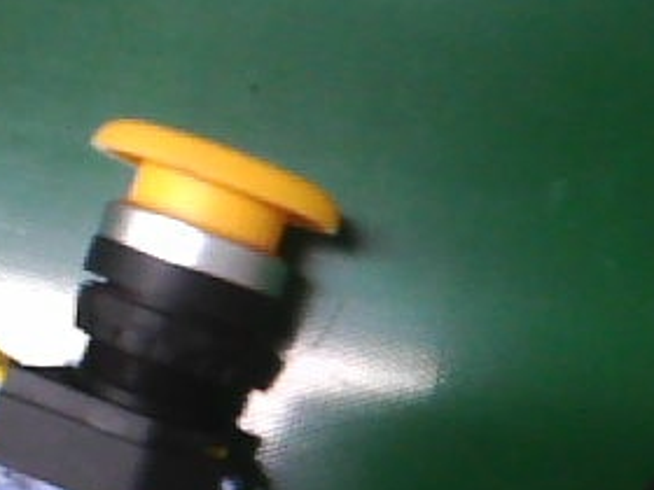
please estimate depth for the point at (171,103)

Close to 20 centimetres.

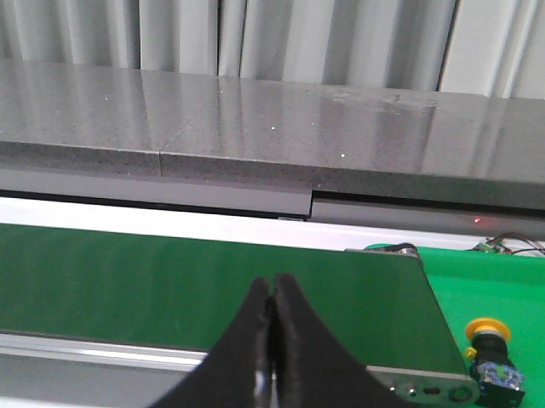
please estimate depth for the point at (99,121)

Close to 69 centimetres.

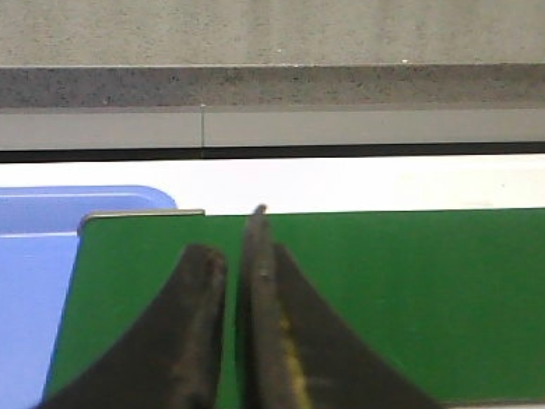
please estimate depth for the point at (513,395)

Close to 34 centimetres.

